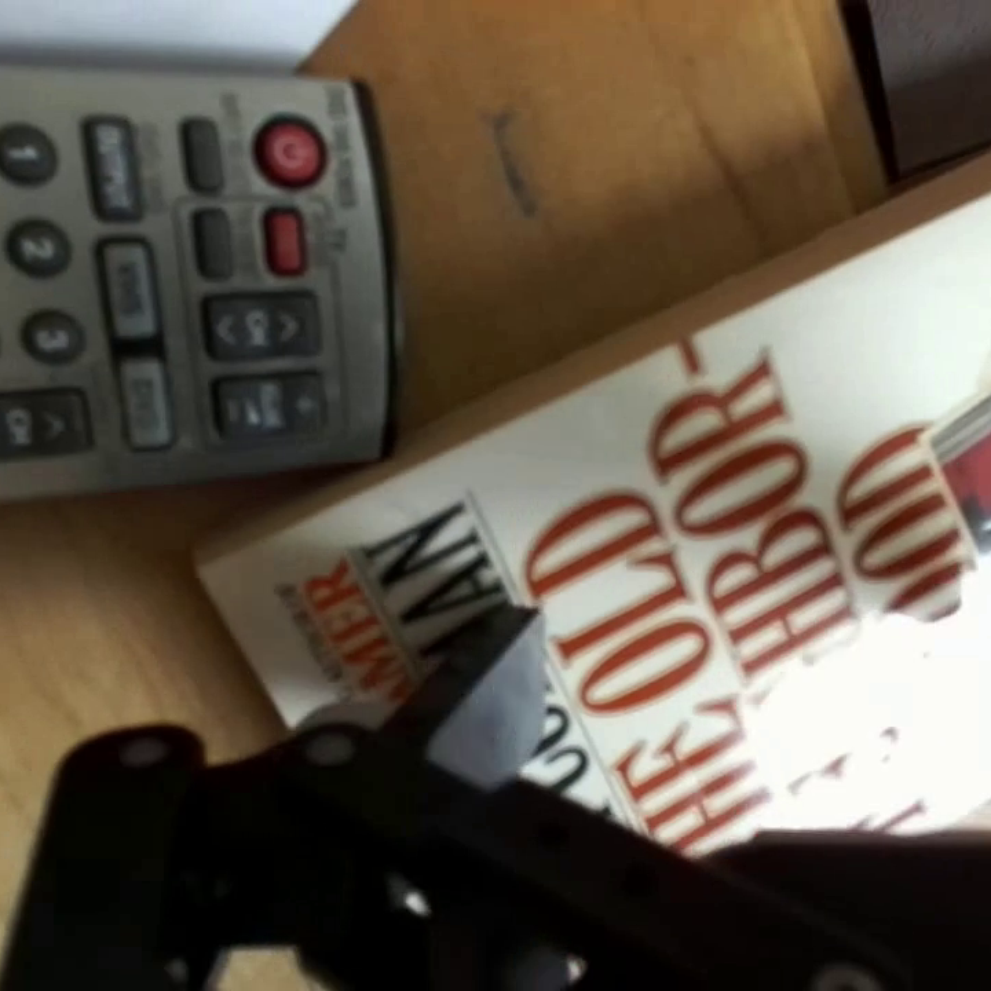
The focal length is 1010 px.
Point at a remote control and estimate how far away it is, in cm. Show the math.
Location: (47, 270)
Edges: (50, 69), (50, 493)
Apparent span = 493 - 69 = 424 px
Physical span ≈ 5.0 cm
Distance = focal length * physical span / apparent span = 1010 * 5.0 / 424 = 11.9 cm
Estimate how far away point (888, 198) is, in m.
0.169
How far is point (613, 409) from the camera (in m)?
0.142
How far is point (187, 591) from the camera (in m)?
0.148
